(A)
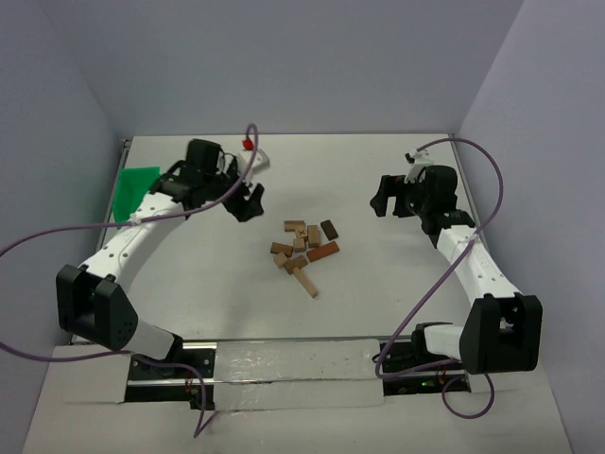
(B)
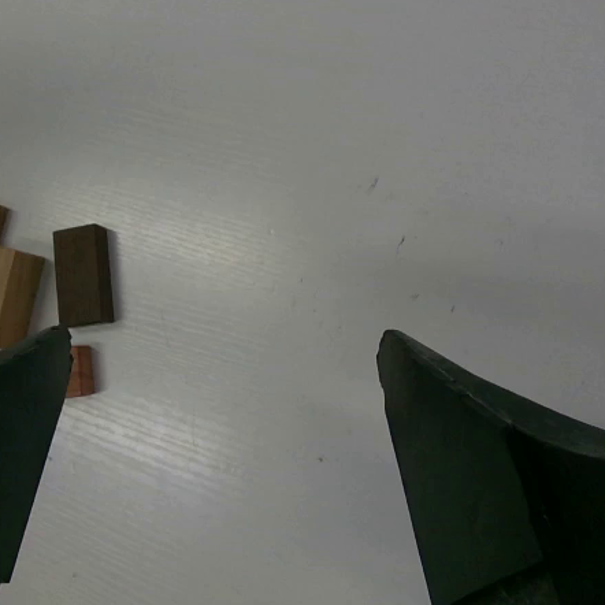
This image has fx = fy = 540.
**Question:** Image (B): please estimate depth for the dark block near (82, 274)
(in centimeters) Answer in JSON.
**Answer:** {"estimate_cm": 31.8}

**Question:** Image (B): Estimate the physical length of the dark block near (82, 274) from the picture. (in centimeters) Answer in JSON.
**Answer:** {"estimate_cm": 5.9}

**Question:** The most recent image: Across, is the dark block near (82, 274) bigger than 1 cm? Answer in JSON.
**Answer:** {"estimate": true}

